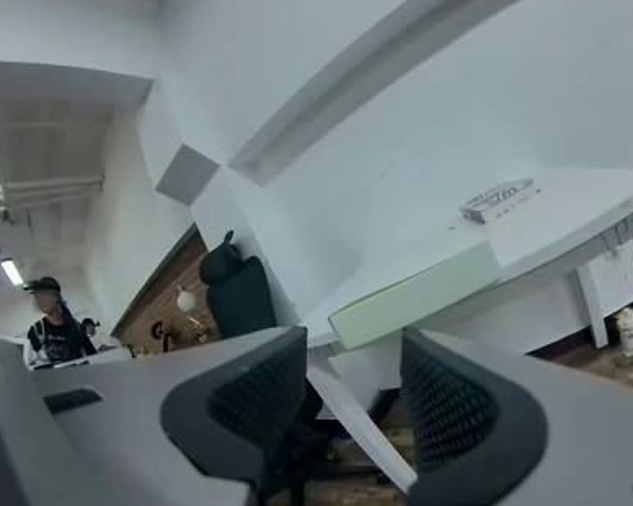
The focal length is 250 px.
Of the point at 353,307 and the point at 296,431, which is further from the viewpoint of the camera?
the point at 296,431

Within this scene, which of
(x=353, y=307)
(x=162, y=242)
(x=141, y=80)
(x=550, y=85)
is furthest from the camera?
(x=162, y=242)

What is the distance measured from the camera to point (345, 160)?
986 mm

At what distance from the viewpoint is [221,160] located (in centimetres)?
114.3

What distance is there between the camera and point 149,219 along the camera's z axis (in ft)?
6.228

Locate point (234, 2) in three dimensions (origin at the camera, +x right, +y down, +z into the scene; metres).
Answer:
(-0.482, -1.236, 0.862)

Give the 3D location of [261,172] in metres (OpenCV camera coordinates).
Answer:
(-0.294, -0.415, 1.247)

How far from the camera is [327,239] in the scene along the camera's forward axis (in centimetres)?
115.4

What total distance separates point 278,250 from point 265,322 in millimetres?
346

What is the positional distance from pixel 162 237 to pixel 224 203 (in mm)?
996

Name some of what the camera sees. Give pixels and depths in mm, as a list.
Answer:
- folder [415, 296]: 319 mm

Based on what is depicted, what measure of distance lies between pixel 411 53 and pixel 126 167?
100.04 inches

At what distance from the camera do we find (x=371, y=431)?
0.619 meters

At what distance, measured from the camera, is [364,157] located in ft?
3.073

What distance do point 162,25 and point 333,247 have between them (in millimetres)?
1994

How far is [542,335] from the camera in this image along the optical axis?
751mm

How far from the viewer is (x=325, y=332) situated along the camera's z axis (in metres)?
0.519

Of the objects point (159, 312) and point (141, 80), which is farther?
point (159, 312)
